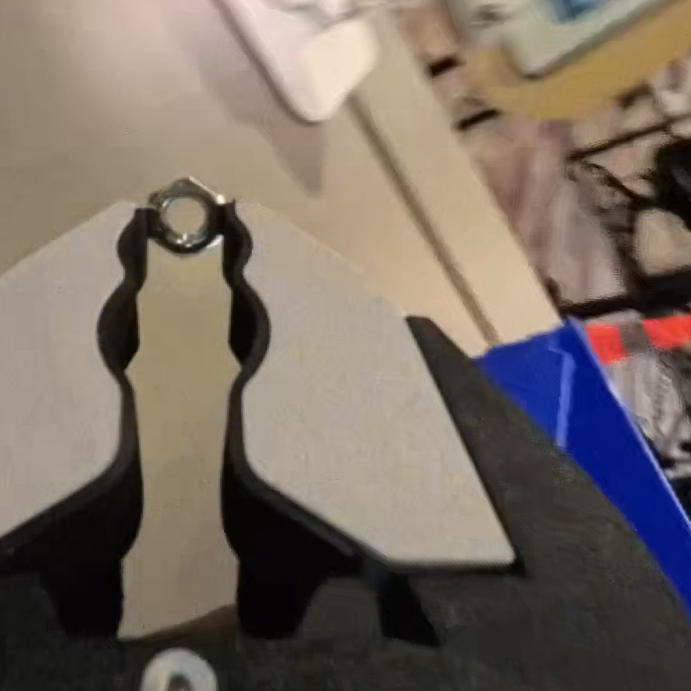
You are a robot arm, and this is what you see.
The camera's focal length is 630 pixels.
pixel (160, 477) camera depth = 10.1 in
pixel (252, 88) depth = 14.6 in
straight-line distance pixel (352, 400) to pixel (127, 608) = 7.5 in
pixel (295, 66) rearward offset from pixel (127, 608) = 7.0 in
pixel (396, 419) distance from pixel (160, 477) = 7.7 in
distance camera to pixel (100, 347) = 3.3 in
distance camera to pixel (352, 400) = 3.3 in
